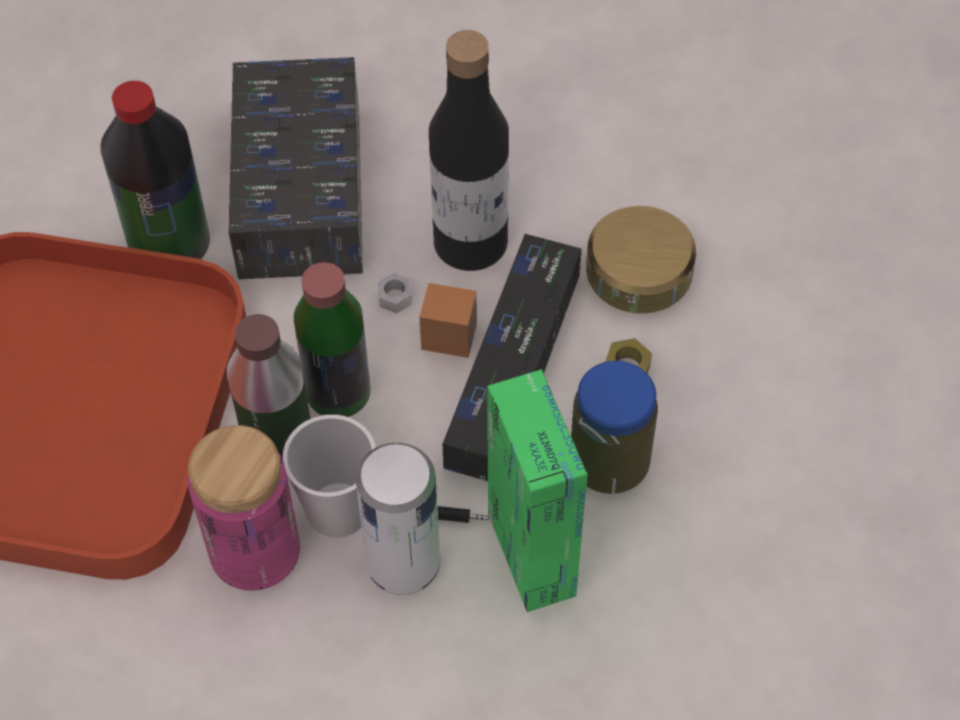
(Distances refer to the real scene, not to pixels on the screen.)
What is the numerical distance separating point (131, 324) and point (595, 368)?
381mm

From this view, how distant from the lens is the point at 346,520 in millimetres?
1309

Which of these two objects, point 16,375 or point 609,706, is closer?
point 609,706

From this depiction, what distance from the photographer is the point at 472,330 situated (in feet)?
4.635

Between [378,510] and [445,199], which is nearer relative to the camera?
[378,510]

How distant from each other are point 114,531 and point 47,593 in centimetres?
6.5

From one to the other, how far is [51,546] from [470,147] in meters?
0.413

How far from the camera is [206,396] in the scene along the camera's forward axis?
139.7 centimetres

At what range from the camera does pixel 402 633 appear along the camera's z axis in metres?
1.296

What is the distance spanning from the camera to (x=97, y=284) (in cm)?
145.3

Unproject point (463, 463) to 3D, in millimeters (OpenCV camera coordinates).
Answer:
(-12, 76, 1348)

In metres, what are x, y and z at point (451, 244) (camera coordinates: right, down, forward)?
(-0.022, -0.090, 1.437)

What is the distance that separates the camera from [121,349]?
1.420 m

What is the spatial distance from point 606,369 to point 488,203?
0.588ft

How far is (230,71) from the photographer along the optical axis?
157.4cm

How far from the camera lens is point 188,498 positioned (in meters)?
1.329
